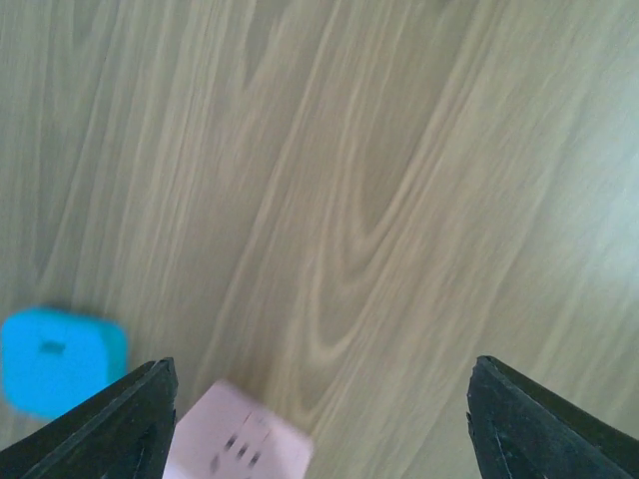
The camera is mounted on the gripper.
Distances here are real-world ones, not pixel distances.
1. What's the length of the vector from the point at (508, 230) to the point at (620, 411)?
about 93mm
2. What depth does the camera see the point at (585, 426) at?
about 60mm
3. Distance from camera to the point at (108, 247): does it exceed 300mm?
no
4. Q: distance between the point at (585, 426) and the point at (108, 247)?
about 212mm
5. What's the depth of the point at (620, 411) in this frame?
about 168mm
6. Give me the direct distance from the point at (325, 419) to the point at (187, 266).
about 104mm
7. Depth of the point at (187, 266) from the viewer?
about 198mm
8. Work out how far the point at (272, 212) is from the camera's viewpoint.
about 186mm
